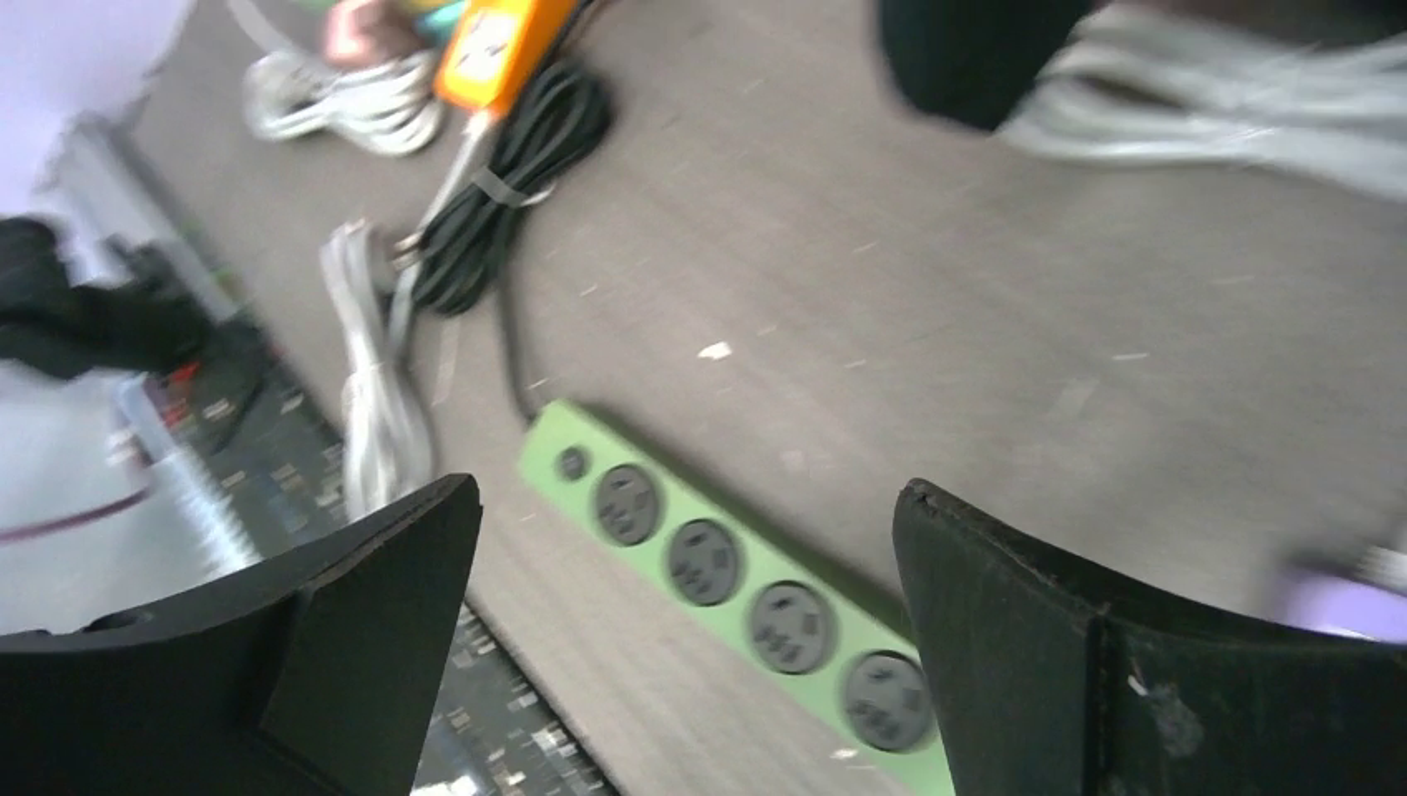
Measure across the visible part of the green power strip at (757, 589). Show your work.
Actual span ≈ 4.4 cm
Opposite edges: (719, 637), (786, 554)
Span in pixels = √((786 - 719)² + (637 - 554)²) = 107 px
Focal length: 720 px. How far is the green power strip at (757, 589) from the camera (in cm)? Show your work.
Distance = focal length · actual span / span in pixels = 720 · 4.4 / 107 = 29.6 cm
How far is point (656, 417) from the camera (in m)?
0.352
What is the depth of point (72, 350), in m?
0.443
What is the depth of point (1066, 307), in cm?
27.1
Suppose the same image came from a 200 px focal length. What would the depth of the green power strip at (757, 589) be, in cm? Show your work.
Distance = focal length · actual span / span in pixels = 200 · 4.4 / 107 = 8.2 cm
